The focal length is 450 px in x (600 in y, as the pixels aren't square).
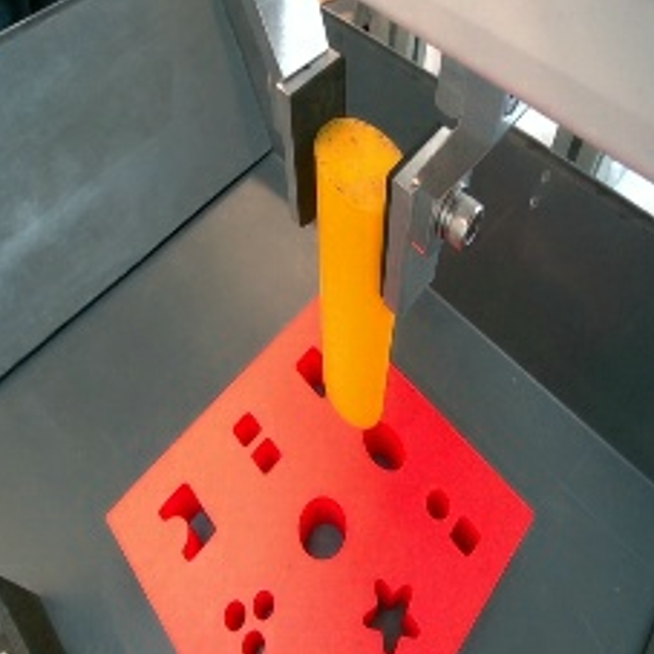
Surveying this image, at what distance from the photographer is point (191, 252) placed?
0.517m

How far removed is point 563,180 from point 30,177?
499mm

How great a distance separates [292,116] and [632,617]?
0.391m

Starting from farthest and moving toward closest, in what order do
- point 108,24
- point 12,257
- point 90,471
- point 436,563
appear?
point 108,24
point 12,257
point 90,471
point 436,563

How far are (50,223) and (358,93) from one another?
335 mm

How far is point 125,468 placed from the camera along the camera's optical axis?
0.406 metres

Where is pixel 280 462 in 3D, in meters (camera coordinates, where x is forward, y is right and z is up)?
(0.353, -0.036, -0.080)

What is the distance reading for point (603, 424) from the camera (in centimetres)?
39.9

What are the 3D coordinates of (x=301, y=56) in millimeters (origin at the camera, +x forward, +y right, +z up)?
(131, -7, 59)

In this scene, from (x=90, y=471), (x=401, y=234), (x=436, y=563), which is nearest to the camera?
(x=401, y=234)

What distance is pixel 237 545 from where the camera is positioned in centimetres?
32.6

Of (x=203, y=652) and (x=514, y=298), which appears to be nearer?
(x=203, y=652)

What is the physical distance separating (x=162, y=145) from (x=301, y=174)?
0.436 m

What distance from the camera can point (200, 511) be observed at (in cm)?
37.7

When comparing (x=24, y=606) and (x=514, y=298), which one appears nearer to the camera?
(x=24, y=606)

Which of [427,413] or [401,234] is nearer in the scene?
[401,234]

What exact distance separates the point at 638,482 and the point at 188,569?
381mm

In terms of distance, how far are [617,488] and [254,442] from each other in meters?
0.317

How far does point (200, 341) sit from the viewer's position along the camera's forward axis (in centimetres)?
46.3

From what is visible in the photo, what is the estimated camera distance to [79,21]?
1.583 ft

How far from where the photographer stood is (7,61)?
0.454 m

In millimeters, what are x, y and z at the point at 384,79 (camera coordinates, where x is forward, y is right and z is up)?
(422, 54, 175)

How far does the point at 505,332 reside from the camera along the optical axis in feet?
1.443
